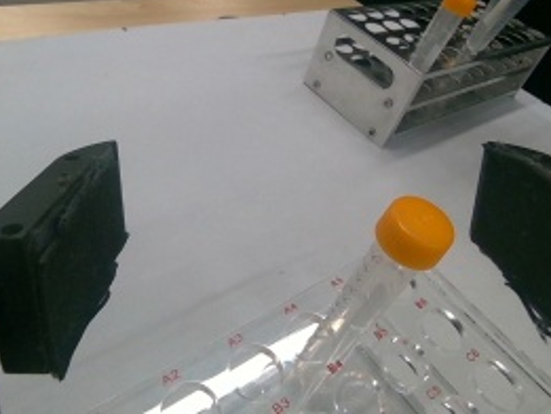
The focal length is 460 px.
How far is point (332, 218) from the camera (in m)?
0.304
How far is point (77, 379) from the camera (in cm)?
19.5
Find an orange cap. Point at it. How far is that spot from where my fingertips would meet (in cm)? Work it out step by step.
Where the fingertips would meet: at (291, 168), depth ≈ 11.2 cm
Orange cap: at (414, 229), depth ≈ 13.3 cm
Forward = object depth - fingertip depth = 13.3 - 11.2 = 2.1 cm
Right of the fingertips ≈ 3.8 cm
Down from the fingertips ≈ 1.8 cm
Straight-line distance = sqrt(forward^2 + right^2 + down^2) = sqrt(2.1^2 + 3.8^2 + 1.8^2) = 4.7 cm
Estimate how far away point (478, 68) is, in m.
0.400
